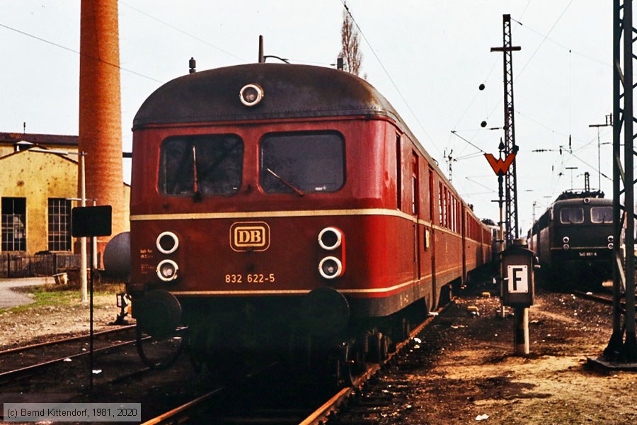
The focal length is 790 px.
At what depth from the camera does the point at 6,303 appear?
23.0 metres

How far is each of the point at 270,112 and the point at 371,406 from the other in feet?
9.44

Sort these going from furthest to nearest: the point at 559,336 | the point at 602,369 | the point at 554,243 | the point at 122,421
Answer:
1. the point at 554,243
2. the point at 559,336
3. the point at 602,369
4. the point at 122,421

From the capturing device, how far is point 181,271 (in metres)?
7.37

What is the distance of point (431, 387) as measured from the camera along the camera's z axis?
8297 mm

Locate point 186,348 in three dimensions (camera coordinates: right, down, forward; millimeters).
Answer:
(-1282, 1324, 7688)

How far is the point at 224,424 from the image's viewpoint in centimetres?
677

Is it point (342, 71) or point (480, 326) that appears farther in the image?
point (480, 326)

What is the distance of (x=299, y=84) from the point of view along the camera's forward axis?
743 centimetres

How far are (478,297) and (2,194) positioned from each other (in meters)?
30.0

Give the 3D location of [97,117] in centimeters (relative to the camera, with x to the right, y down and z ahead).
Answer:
(-931, -398, 3331)

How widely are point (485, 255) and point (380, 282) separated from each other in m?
26.5

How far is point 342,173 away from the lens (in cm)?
722

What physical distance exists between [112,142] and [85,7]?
5718 mm

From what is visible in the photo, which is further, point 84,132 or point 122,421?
point 84,132

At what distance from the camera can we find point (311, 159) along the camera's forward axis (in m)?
7.30

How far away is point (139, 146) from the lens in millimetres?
7625

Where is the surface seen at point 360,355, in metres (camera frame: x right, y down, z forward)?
(0.45, 1.52, 8.37)

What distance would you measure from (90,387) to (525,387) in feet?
15.1

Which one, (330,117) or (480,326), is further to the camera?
(480,326)

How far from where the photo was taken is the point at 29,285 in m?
33.4

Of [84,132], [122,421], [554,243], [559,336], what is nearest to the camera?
[122,421]

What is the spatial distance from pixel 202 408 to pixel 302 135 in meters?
2.67
